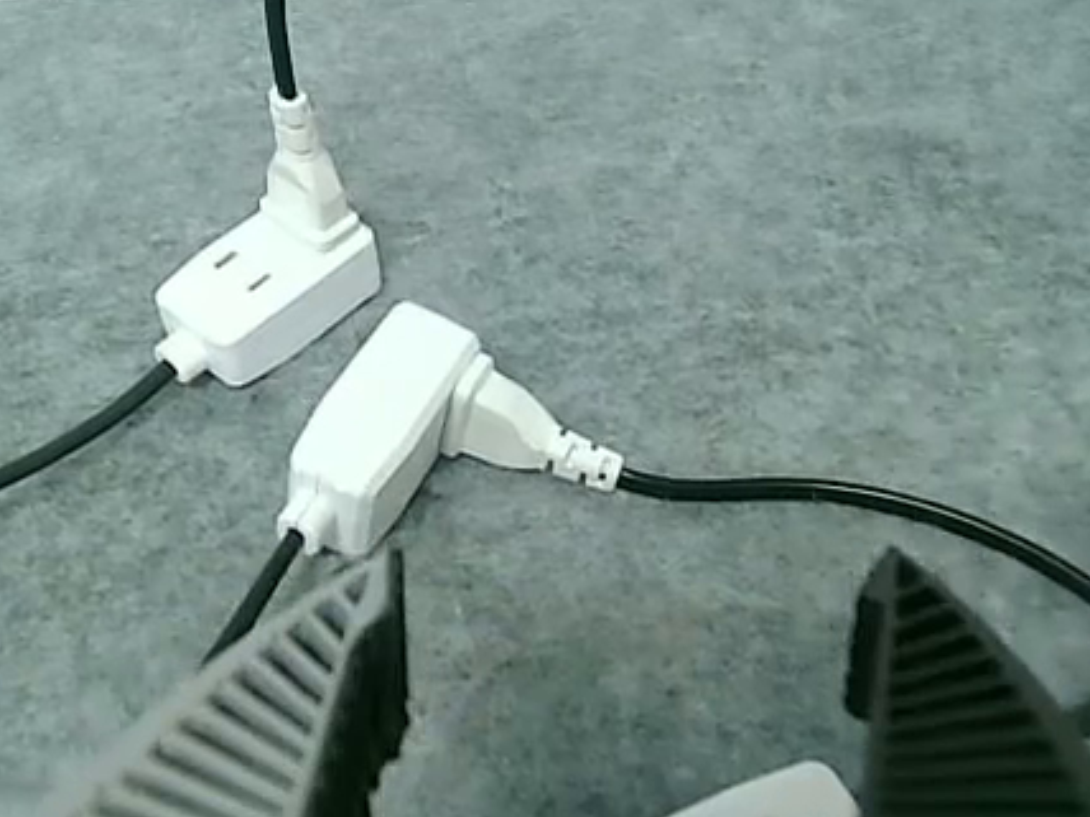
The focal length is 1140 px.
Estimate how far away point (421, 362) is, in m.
0.235
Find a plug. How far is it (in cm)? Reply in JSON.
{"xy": [291, 271], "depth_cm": 27.1}
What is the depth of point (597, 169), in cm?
32.5
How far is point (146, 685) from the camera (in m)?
0.218
